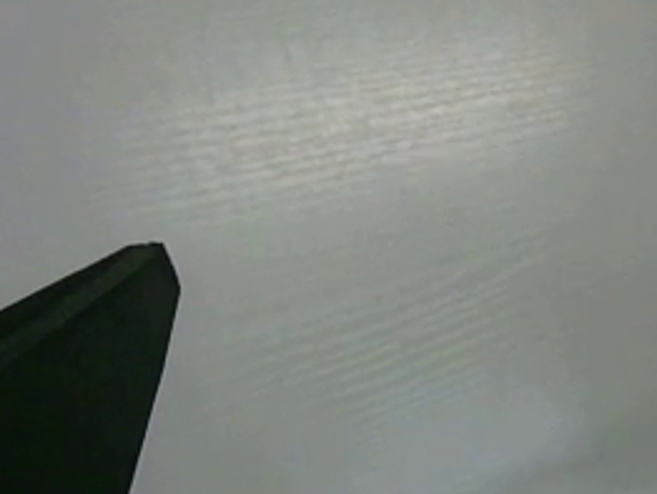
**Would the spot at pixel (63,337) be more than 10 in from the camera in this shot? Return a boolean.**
false

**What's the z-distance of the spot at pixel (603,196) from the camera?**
38.6 cm.

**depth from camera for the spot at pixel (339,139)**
The depth is 35.0 cm.

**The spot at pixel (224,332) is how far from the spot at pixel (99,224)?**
Estimated: 5.4 cm.

